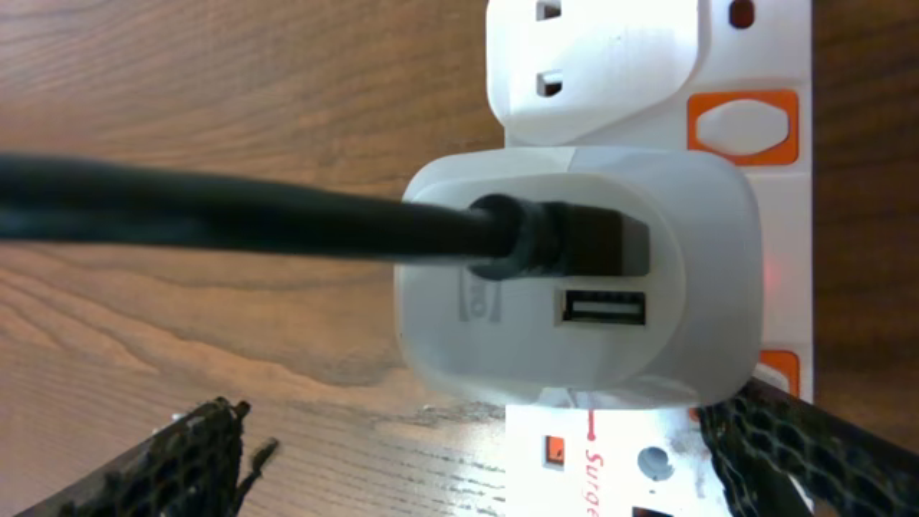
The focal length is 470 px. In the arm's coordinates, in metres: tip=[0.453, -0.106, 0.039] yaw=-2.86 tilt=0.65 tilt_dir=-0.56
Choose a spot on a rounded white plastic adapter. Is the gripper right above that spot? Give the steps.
Rounded white plastic adapter: pixel (496, 346)
Where the gripper would land: (505, 395)
Gap right in the picture ≈ 0.011 m
Gap up in the picture ≈ 0.018 m
Picture right, in the arm's axes = (cos(yaw), sin(yaw)) = (cos(-2.86), sin(-2.86)) = (-0.961, -0.278)
Picture up, in the arm's axes = (-sin(yaw), cos(yaw)) = (0.278, -0.961)
Move = gap right × picture right + gap up × picture up = 0.011 × (-0.961, -0.278) + 0.018 × (0.278, -0.961) = (-0.006, -0.020) m
Target = tip + move = (0.453, -0.106) + (-0.006, -0.020) = (0.447, -0.126) m
Distance to move = √((-0.006)² + (-0.020)²) = 0.021 m
Lined up (within 0.02 m)? 0.021 ≥ 0.02, so no
